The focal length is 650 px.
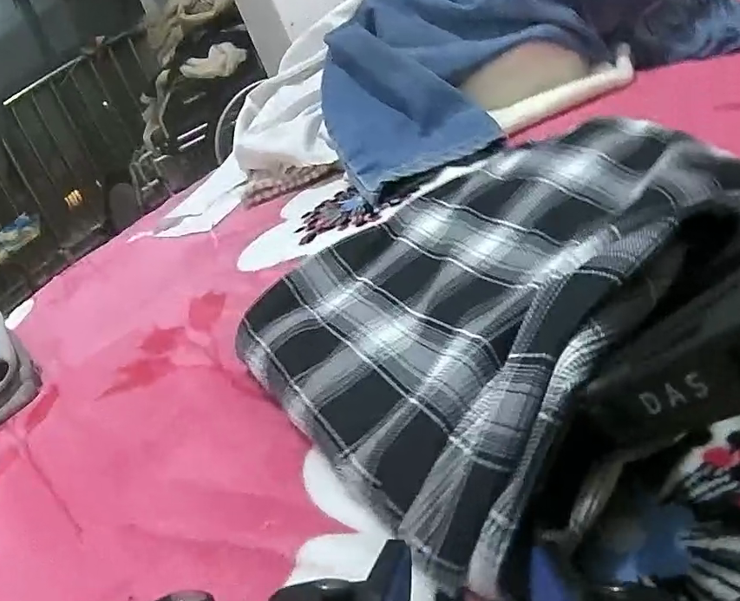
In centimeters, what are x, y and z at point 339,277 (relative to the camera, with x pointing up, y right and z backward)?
(1.3, -1.7, -35.7)

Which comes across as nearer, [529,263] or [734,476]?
[734,476]

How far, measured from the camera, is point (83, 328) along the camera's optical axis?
2.001 feet

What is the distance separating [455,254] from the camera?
1.023ft

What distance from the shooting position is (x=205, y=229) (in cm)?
69.5

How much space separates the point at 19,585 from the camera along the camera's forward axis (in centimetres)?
29.1

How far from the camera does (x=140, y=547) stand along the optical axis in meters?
0.273

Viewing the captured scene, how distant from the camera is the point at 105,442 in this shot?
380 mm

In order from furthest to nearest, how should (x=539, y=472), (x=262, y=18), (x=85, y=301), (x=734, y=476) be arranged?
(x=262, y=18)
(x=85, y=301)
(x=734, y=476)
(x=539, y=472)

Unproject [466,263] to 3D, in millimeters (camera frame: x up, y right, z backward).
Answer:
(18, 44, -299)

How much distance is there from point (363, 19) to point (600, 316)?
0.554 m

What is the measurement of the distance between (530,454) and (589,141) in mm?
224

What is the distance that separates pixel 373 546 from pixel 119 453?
0.210 metres

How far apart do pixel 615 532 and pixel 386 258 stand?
203mm

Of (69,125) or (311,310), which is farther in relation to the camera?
(69,125)

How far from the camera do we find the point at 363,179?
1.786 feet

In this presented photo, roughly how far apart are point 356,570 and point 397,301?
13.7cm

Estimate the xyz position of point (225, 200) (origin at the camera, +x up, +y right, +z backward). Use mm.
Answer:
(119, -170, -739)

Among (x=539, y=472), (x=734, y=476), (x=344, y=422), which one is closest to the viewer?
(x=539, y=472)

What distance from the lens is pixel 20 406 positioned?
0.515m

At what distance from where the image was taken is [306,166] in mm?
648

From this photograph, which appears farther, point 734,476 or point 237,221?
point 237,221

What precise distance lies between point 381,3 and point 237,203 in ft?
0.879
